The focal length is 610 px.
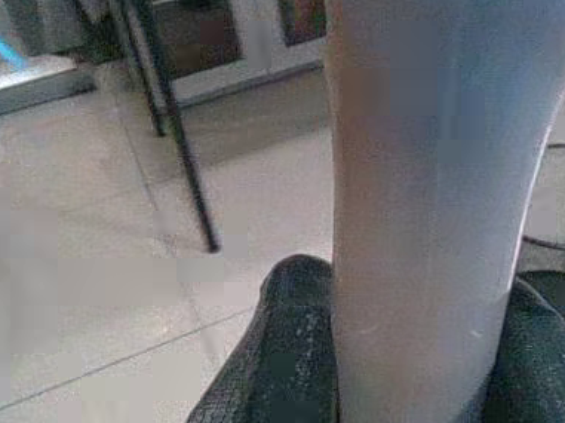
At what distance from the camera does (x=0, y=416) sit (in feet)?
2.956

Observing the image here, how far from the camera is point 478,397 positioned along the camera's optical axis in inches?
2.66

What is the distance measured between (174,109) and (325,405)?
36.26 inches

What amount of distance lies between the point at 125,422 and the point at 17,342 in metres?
0.274

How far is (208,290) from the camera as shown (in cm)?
102.4

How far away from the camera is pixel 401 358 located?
6.1cm

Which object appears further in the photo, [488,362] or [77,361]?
[77,361]

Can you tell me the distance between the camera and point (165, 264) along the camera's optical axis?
1.096m

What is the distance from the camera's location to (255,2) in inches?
57.40

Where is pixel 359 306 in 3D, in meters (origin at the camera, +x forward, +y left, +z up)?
(0.061, -0.008, -0.010)

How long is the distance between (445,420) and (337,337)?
0.016m

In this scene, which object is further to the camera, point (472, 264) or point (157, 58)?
point (157, 58)

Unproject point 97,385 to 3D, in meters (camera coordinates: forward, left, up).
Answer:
(0.912, 0.269, -0.255)

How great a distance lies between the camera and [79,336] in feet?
3.266

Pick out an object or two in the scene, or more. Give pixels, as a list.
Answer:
- broom [439, 174]

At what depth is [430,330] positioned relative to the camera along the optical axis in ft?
0.193

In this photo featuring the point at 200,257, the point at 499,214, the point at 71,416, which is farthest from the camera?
the point at 200,257
